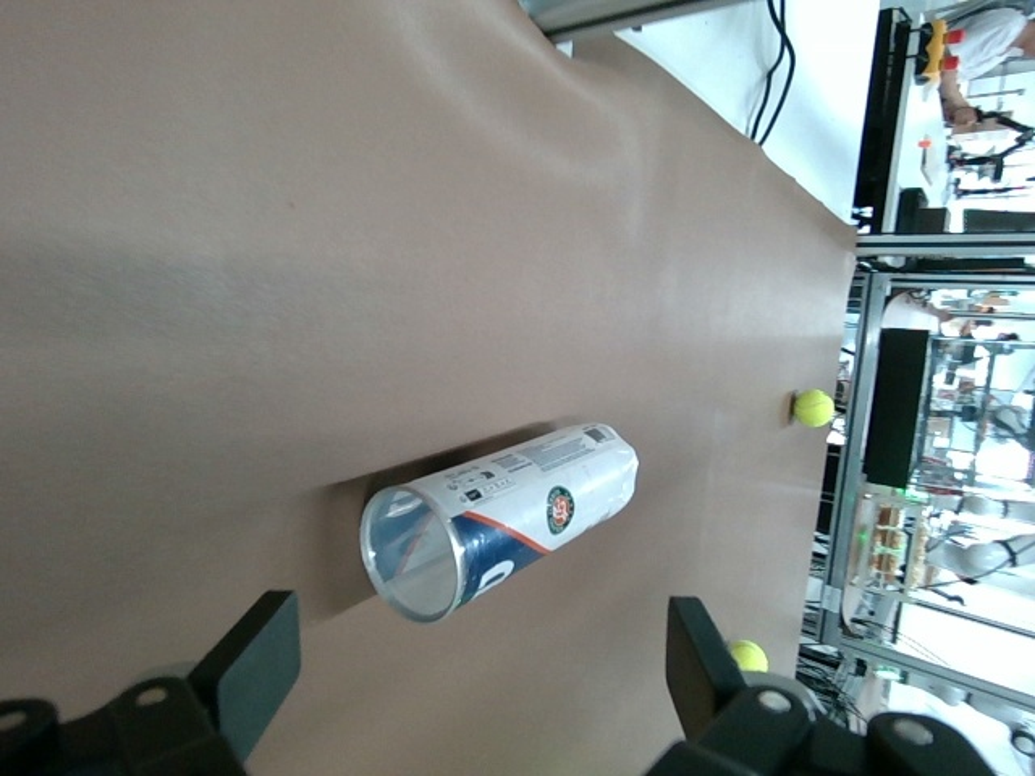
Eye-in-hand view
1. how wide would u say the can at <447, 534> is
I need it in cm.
7.1 centimetres
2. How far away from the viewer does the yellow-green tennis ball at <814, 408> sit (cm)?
112.2 centimetres
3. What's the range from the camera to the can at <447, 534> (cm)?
33.4 centimetres
